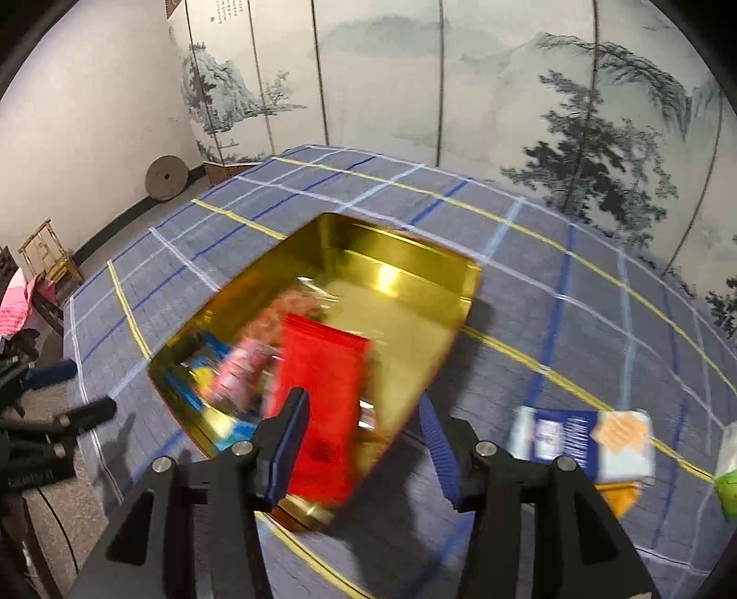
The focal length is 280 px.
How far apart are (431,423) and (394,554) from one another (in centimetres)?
11.2

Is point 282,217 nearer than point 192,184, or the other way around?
point 282,217

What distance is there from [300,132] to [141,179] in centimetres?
207.3

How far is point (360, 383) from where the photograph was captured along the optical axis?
0.570ft

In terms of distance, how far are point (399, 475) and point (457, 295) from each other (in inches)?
6.64

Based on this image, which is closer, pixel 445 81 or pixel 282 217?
pixel 282 217

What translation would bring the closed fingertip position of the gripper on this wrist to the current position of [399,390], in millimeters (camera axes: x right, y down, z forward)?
(26, 17, 78)

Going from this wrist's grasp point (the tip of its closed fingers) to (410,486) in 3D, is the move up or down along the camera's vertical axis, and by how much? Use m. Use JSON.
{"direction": "down", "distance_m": 0.072}

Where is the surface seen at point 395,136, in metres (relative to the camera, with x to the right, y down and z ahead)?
(0.126, -0.703, 0.921)

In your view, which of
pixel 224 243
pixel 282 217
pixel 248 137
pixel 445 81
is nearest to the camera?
pixel 224 243

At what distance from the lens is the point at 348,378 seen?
16.8 cm

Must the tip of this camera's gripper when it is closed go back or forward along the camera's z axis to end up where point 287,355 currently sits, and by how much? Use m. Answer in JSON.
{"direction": "forward", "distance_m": 0.035}

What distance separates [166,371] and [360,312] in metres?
0.179

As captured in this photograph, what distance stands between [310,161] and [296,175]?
0.254 ft

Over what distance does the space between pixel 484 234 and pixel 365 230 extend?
0.169 metres

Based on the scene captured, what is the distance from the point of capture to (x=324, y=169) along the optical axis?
0.497 meters

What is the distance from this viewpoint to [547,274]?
0.283 metres

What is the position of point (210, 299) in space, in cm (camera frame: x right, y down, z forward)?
(-12.4, -1.6, 20.7)

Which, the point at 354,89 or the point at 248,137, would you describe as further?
the point at 248,137

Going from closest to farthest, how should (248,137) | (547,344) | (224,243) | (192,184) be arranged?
(547,344) < (224,243) < (248,137) < (192,184)

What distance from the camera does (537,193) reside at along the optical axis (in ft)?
2.392

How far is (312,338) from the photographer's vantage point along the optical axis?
17.5 cm

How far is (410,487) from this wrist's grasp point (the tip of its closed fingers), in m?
0.084

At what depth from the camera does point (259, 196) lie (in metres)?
0.438

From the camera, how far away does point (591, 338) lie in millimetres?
221

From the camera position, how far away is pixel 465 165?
0.857m

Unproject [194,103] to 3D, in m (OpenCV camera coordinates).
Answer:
(-1.176, -1.498, 1.271)
